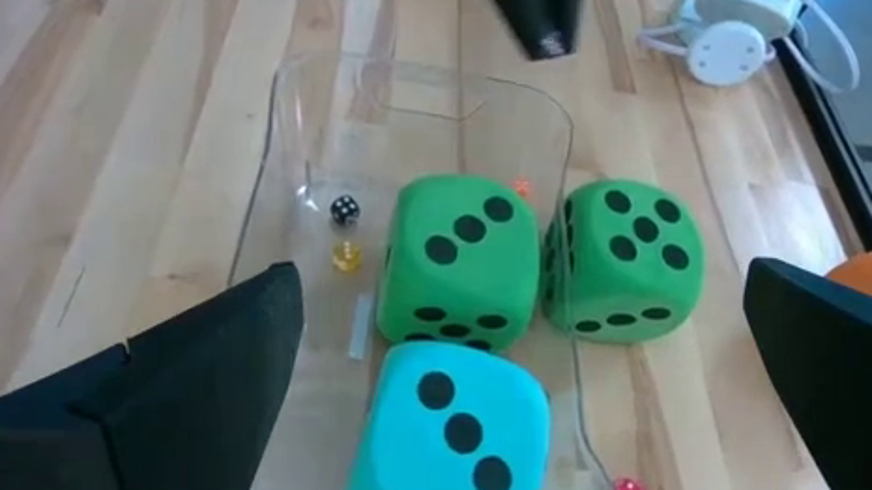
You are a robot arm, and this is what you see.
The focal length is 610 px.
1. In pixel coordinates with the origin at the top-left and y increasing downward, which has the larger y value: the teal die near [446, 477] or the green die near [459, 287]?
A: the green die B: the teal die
B
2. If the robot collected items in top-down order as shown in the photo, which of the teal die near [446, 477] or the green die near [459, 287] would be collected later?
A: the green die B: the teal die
B
